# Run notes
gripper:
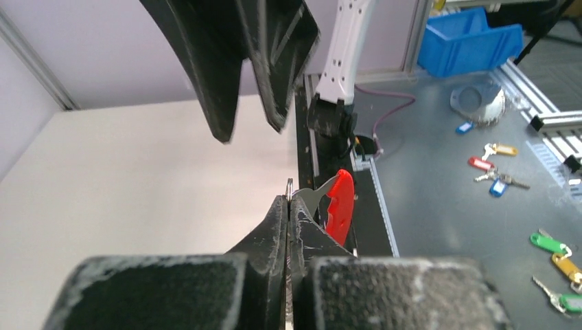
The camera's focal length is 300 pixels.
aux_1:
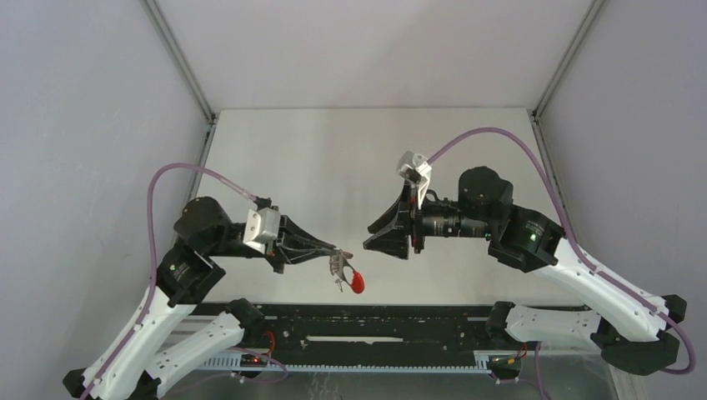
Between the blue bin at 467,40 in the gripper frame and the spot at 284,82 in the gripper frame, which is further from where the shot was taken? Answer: the blue bin at 467,40 in the gripper frame
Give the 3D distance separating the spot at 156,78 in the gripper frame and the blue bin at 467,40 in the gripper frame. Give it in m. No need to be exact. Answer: 0.83 m
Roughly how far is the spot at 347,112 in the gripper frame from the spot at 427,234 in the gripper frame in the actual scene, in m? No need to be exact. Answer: 0.26 m
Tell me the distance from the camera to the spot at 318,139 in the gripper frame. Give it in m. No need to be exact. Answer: 0.63 m
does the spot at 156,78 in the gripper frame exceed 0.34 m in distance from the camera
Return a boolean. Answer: true
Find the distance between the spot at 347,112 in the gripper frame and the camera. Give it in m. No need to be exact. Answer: 0.54 m
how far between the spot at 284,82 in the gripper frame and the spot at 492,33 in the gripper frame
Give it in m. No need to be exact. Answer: 0.80 m
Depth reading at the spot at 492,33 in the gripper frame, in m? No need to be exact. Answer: 0.72 m
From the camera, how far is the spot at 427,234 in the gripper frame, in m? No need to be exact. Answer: 0.51 m
